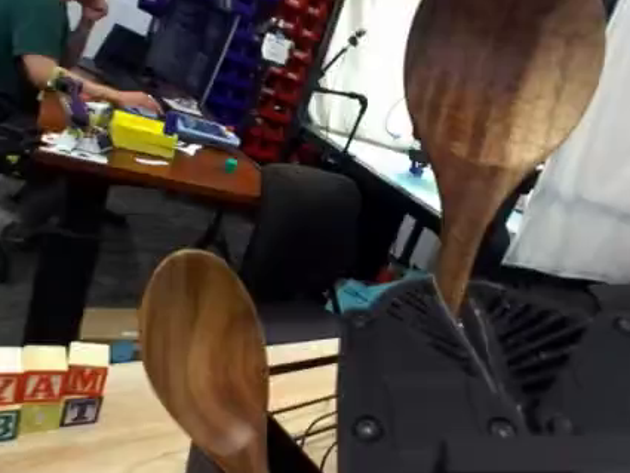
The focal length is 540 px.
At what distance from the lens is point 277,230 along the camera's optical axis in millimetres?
1566

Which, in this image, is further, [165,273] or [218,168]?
[218,168]

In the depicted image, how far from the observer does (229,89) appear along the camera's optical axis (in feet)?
11.088

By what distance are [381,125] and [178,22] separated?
3.518 ft

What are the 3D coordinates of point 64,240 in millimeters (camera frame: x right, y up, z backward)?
(-690, -13, -1506)

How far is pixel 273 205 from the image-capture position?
60.41 inches

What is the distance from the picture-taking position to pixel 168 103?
88.80 inches

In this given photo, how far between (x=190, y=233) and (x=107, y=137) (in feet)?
6.040

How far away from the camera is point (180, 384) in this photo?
0.807 feet

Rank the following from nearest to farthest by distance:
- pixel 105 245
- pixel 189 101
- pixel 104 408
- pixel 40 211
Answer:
1. pixel 104 408
2. pixel 40 211
3. pixel 189 101
4. pixel 105 245

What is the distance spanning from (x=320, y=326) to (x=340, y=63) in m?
1.278

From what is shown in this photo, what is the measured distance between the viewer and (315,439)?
525mm

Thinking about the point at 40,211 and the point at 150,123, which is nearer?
the point at 150,123

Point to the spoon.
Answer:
(501, 74)

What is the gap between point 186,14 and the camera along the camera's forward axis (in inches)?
100.63

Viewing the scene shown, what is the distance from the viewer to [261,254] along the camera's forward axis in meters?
1.601

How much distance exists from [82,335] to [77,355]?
167.3cm

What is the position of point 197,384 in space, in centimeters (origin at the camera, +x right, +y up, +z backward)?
(-5.5, -6.9, -25.3)
